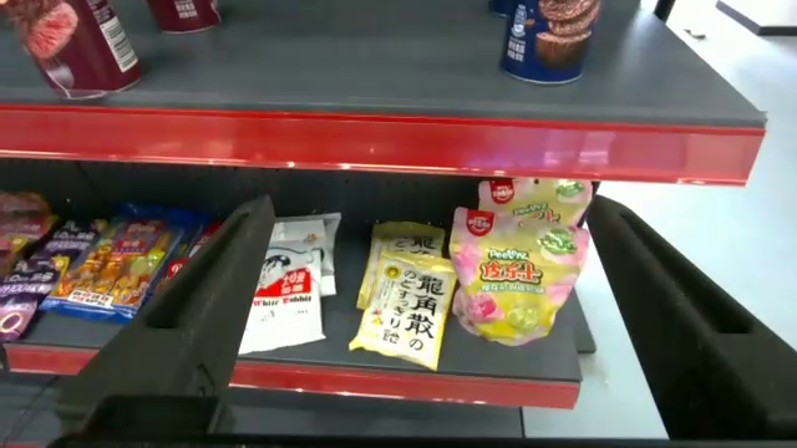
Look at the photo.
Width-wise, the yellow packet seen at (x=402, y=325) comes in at 119 mm.
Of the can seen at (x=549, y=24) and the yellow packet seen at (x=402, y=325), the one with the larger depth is the yellow packet.
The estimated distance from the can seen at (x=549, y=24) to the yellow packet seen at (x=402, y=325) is 448 mm.
